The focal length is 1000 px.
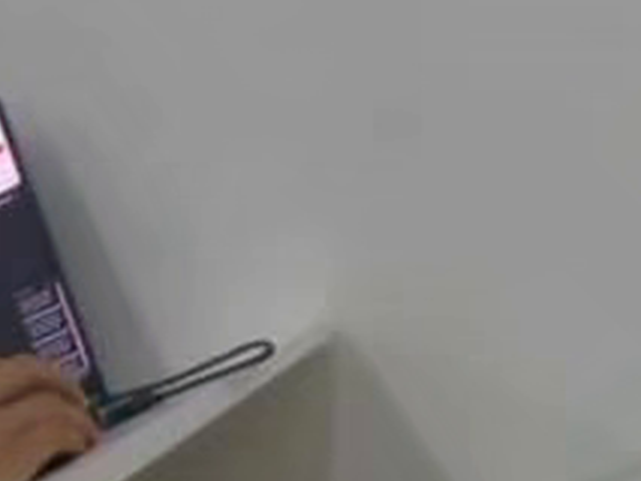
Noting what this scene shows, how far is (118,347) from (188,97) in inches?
8.44

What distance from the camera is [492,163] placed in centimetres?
73.9

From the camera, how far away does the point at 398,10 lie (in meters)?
0.76

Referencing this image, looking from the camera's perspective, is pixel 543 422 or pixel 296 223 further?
pixel 296 223

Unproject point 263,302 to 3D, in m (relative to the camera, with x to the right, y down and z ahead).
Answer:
(-0.042, 0.050, 0.823)

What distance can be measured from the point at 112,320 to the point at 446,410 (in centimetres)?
29.2

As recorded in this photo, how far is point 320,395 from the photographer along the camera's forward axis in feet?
2.65

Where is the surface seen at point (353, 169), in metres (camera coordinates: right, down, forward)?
(0.028, -0.053, 0.783)

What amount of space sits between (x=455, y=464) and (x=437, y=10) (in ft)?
1.13

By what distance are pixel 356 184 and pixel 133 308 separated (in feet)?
0.72

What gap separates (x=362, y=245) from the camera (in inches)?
30.91

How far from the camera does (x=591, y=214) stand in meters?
0.71

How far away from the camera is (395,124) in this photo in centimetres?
76.6

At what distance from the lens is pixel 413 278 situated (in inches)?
30.33

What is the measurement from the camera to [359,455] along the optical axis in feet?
2.63

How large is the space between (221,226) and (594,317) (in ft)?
1.00

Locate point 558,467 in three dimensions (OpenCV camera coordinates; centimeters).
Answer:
(18.0, 17.4, 73.8)

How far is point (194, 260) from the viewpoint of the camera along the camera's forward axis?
844 mm

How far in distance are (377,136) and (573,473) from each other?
0.974 feet
